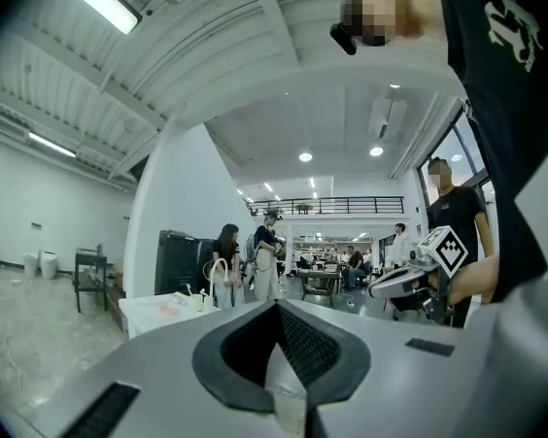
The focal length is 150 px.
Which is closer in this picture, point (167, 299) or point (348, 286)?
point (167, 299)

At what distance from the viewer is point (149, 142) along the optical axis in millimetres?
1814

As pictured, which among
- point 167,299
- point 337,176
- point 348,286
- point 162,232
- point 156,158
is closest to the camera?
point 167,299

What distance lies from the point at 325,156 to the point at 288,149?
1.967m

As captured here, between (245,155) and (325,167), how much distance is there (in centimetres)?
437.2

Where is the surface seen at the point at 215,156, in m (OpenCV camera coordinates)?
(-1.473, -1.589, 3.450)

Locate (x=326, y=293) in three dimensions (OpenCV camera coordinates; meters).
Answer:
(0.872, 1.216, 2.148)

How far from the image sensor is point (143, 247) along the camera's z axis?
114.9 cm

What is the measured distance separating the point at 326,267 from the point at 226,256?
1.694 meters

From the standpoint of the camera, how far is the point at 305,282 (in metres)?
2.213

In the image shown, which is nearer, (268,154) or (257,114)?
(257,114)

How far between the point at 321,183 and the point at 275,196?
2.682m

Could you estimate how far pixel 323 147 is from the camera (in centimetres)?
675.1

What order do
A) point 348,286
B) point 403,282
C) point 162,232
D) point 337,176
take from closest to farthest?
1. point 403,282
2. point 162,232
3. point 348,286
4. point 337,176

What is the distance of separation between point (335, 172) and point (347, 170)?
59.3 cm

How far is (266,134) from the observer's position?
6.420 meters

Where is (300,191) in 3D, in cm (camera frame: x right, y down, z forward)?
(148.4, -152.6, 808.2)

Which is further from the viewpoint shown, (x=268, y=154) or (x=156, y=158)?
(x=268, y=154)

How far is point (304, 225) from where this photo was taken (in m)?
7.145

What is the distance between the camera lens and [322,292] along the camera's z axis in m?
2.150

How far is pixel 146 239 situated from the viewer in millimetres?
1191

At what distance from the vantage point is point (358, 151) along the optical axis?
21.410 feet

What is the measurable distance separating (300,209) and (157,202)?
677.5 cm
